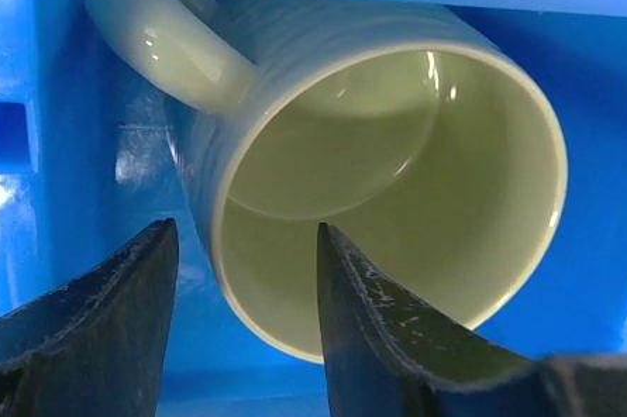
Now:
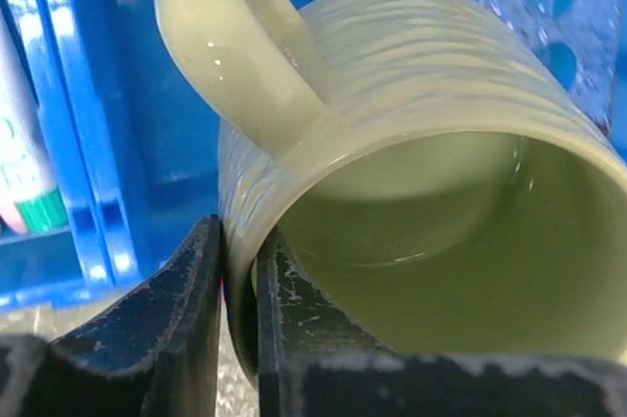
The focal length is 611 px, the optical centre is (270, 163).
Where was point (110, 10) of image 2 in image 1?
[106, 178]
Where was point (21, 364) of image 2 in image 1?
on the gripper
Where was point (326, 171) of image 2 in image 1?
moved
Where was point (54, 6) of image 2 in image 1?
hidden
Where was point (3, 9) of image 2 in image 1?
out of view
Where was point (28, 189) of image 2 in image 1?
out of view
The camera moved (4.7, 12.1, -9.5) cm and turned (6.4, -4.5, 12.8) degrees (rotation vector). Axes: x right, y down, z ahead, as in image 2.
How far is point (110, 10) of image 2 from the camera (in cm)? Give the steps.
Same point in image 1: (106, 178)
Lens distortion: small
Corrected for the turn = (106, 178) rotated by (-6.4, 4.5, -12.8) degrees = (169, 276)
Disparity in y = 276 - 10 = 266 px
Pixels from centre = 276 - 163 = 113 px
Depth = (focal length * move down - pixels from centre * move ahead) / disparity = (611 * 12.1 - 113 * (-9.5)) / 266 = (7393.1 - (-1073.5)) / 266 = 8466.6 / 266 = 31.8 cm
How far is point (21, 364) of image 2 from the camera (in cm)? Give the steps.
Same point in image 1: it moves with the camera, so can't triangulate
Depth by eye: about 3.3 cm
